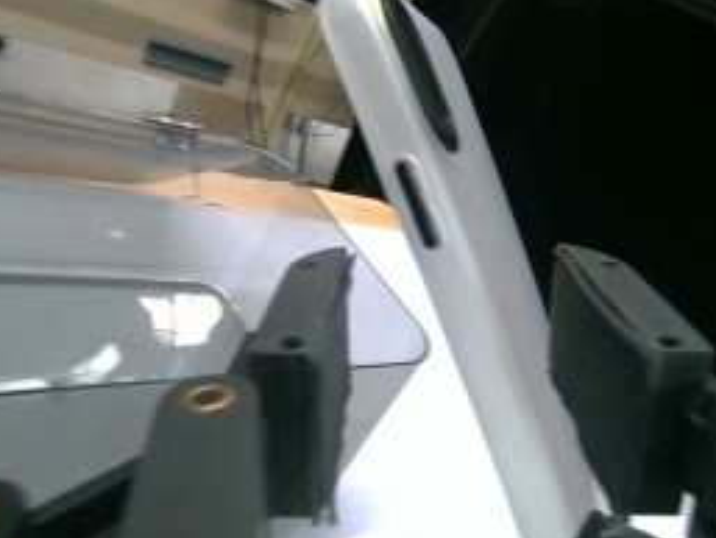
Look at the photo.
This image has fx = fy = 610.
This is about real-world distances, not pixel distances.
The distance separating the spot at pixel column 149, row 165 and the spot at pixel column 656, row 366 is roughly 29 centimeters.
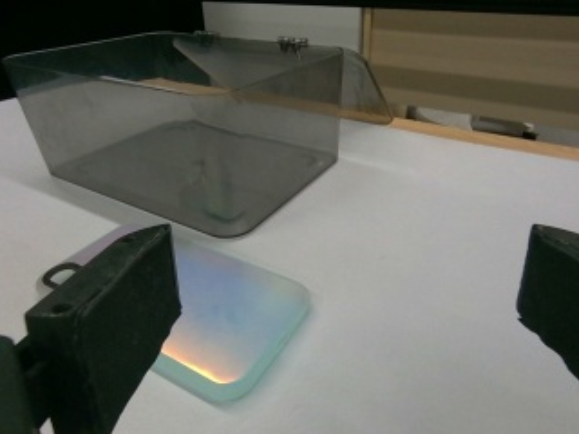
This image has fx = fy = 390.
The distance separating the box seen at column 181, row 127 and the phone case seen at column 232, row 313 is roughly 11 centimeters.
